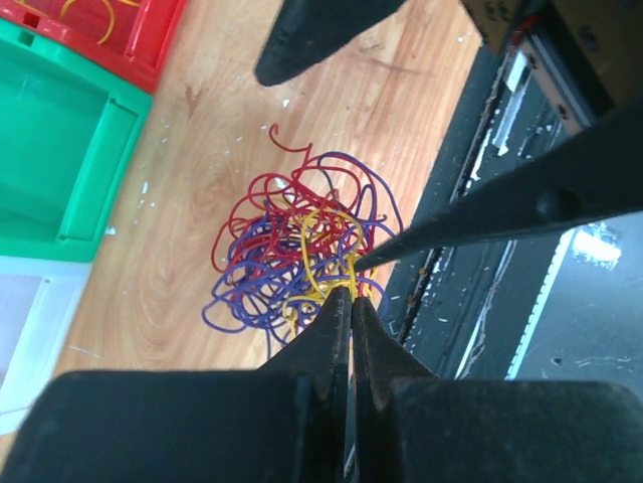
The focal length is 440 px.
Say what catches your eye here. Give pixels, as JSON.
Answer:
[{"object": "yellow cable", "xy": [353, 270]}]

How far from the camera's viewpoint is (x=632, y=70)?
9.3 centimetres

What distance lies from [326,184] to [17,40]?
21.2 centimetres

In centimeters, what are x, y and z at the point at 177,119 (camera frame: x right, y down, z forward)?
(-10.7, -9.1, 33.4)

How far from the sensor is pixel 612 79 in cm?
10.0

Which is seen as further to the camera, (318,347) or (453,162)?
(453,162)

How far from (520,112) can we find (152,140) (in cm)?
32.0

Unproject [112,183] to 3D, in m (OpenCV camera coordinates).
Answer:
(-0.138, -0.038, 0.298)

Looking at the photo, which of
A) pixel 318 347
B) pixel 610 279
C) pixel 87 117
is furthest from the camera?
pixel 610 279

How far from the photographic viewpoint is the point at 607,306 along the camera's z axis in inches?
17.10

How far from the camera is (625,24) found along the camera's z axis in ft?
0.28

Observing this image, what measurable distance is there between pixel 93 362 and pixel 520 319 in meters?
0.38

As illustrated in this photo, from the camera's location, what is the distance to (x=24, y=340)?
0.29 meters

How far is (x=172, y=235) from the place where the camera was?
34.3 centimetres

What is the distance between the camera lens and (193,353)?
357 millimetres

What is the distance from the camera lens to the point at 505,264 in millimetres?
401

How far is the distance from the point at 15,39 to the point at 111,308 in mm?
187

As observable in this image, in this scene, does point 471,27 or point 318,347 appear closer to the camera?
point 318,347
